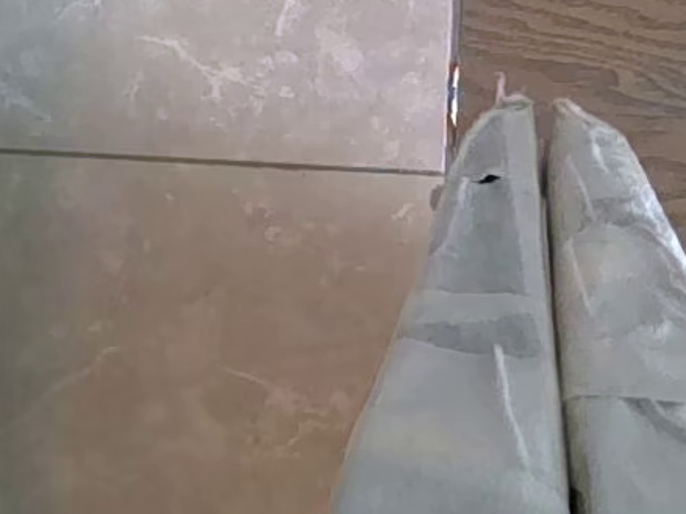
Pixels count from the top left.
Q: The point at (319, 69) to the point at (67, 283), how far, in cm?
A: ~19.3 centimetres
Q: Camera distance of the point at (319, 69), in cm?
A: ~58.9 centimetres
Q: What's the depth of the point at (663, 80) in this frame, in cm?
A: ~56.8 centimetres
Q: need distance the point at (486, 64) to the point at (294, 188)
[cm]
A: ~13.4 centimetres
